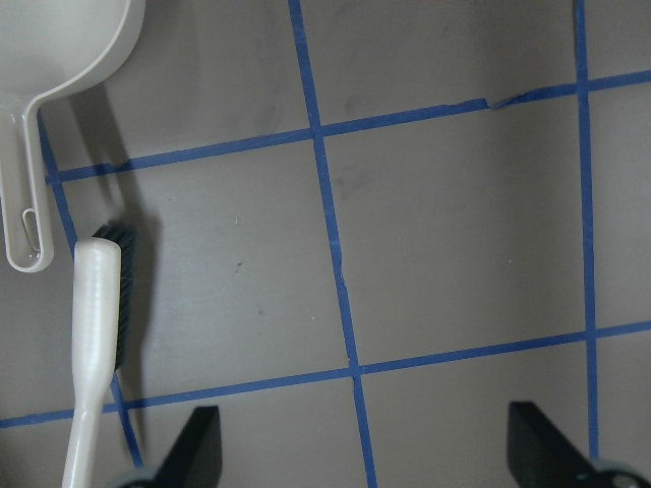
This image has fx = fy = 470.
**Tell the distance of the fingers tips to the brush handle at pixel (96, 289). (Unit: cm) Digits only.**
31.2

